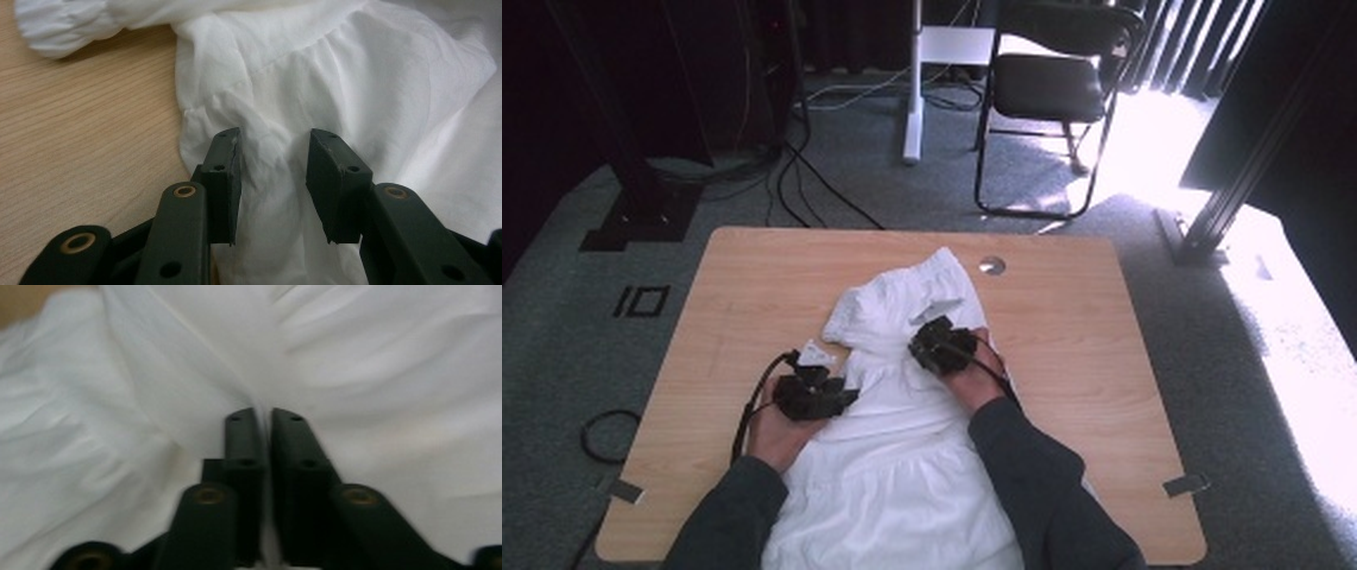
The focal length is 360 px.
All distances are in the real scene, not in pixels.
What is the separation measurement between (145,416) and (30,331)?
64 mm

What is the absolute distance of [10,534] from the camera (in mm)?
101

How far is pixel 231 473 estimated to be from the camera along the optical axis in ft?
0.252

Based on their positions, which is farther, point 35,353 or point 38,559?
point 35,353

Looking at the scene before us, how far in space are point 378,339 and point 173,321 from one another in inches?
3.83

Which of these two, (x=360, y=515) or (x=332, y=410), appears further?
(x=332, y=410)

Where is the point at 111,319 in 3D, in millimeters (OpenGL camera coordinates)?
(-57, 44, -142)

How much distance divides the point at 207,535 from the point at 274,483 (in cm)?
3.3

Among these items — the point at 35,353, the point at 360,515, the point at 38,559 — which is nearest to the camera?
the point at 360,515

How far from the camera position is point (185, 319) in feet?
0.469

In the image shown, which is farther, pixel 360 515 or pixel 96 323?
pixel 96 323

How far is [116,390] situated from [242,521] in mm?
84

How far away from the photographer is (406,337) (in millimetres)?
177

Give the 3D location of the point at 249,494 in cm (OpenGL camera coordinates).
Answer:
(0.0, -1.5, -7.9)

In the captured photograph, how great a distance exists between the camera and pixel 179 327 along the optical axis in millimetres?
137

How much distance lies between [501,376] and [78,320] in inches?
7.71

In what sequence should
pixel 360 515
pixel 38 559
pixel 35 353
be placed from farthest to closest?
pixel 35 353 → pixel 38 559 → pixel 360 515

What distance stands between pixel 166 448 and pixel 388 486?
0.304 feet

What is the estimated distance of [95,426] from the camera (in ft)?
0.416

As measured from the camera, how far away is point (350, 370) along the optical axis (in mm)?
168

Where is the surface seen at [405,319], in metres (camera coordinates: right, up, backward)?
(0.074, 0.053, -0.179)

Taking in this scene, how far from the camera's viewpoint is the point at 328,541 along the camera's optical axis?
0.248 ft

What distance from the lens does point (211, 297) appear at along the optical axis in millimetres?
146
